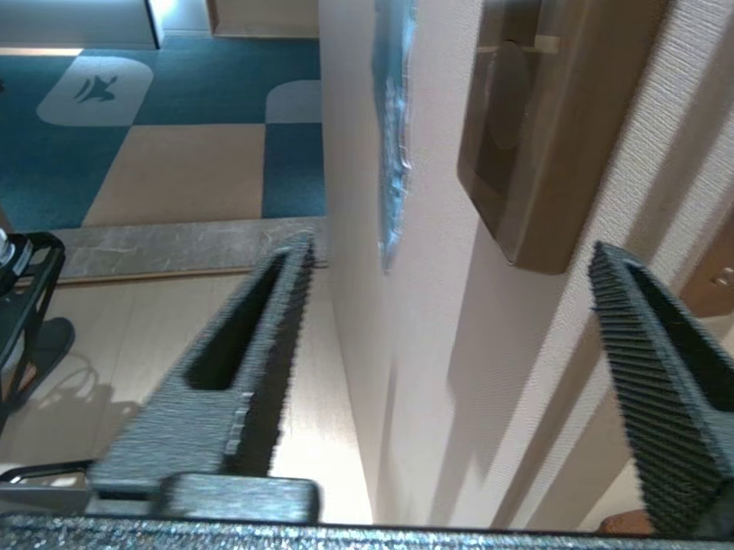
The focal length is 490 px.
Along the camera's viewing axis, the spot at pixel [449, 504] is 37.3 centimetres out.
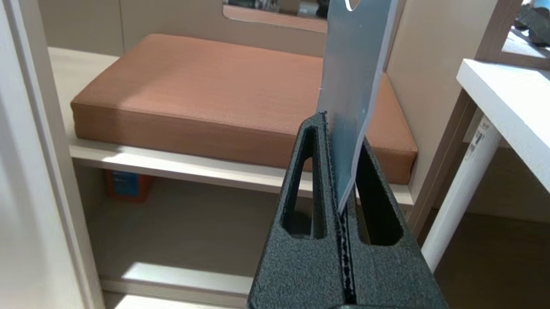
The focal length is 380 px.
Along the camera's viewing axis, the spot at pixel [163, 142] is 76.9 centimetres out.
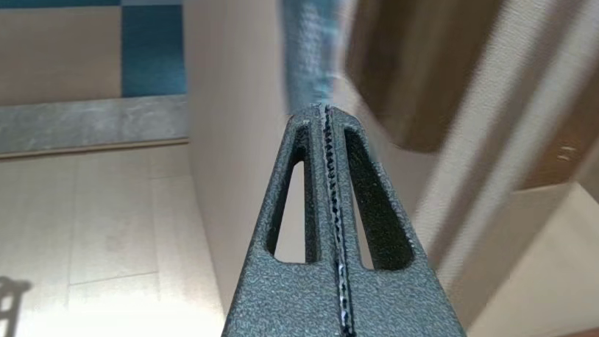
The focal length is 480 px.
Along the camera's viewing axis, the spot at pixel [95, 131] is 140.3 centimetres out.
